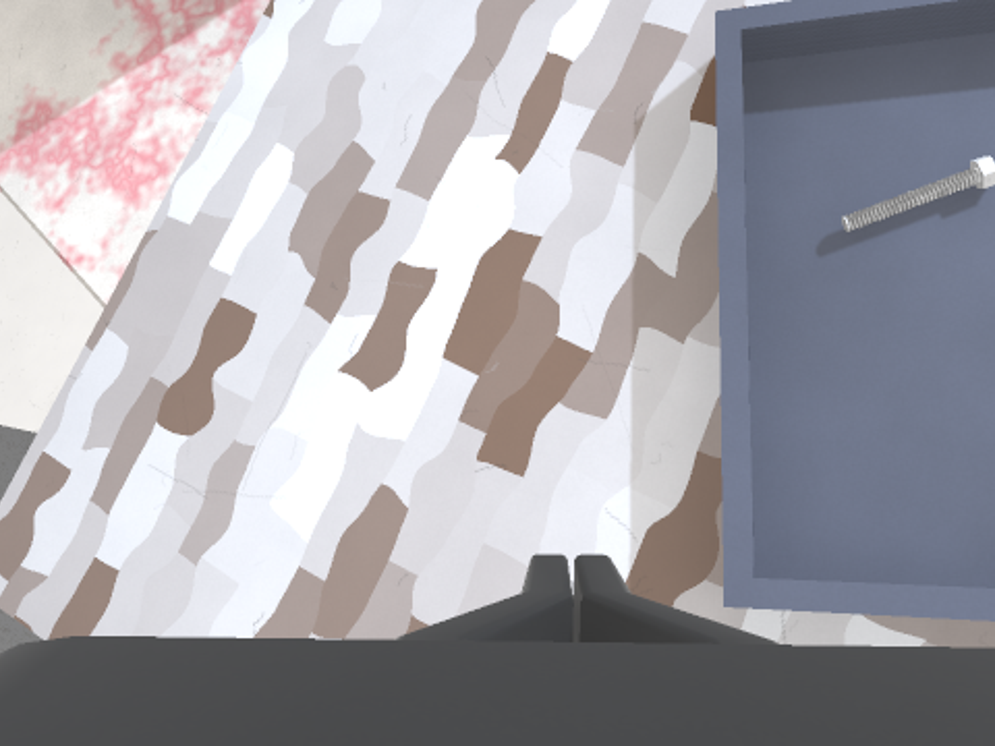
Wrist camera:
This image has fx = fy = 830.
**How much left-right adjustment before the fingers are lined up with the tray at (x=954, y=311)? Measure in inches.**
right: 3 in

**How much should the hand move up or down, in its own frame, to line up with the tray? Measure in inches.**
up: 2 in

**Which way to pixel (x=834, y=104) from the tool tip, left or right?**
right

**To center the gripper on the bolt, go left or right?**
right

